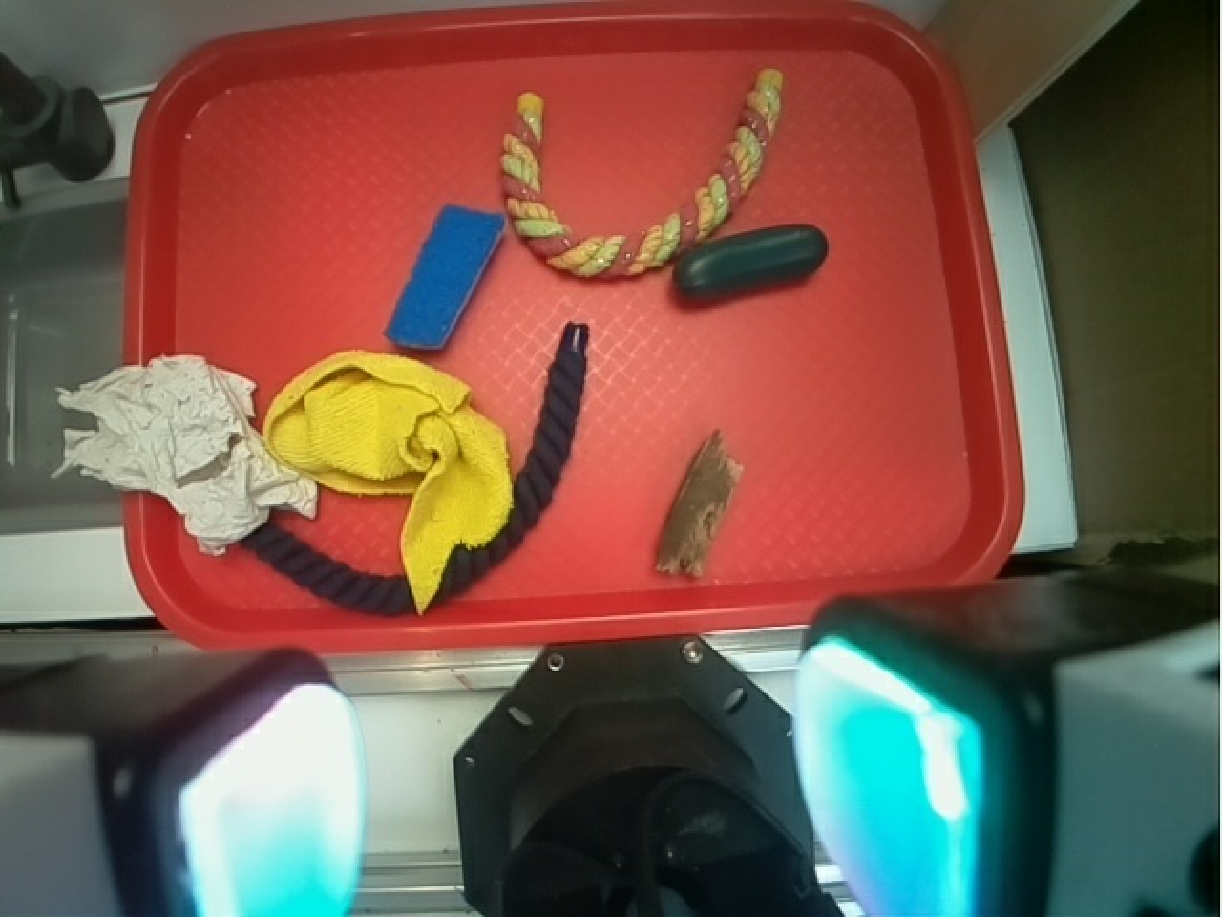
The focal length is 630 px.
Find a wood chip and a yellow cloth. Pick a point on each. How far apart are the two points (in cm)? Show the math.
Wood chip: pixel (701, 505), depth: about 27.6 cm
Yellow cloth: pixel (392, 440), depth: about 26.8 cm
Offset in the image plane: about 13.6 cm
Depth offset = 27.6 - 26.8 = 0.8 cm
Straight-line distance = sqrt(offset in the image plane^2 + depth offset^2) = sqrt(13.6^2 + 0.8^2) = 13.6 cm
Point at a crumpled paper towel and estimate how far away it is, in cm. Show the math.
Location: (170, 447)
Edge pixels: (164, 497), (228, 373)
Size in pixels = sqrt((228 - 164)^2 + (497 - 373)^2) = 140 px
True size: about 6.2 cm
Distance from the camera = focal length * true size / size in pixels = 630 * 6.2 / 140 = 27.9 cm
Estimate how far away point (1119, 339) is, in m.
0.277
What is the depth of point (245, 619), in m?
0.280
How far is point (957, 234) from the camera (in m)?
0.300
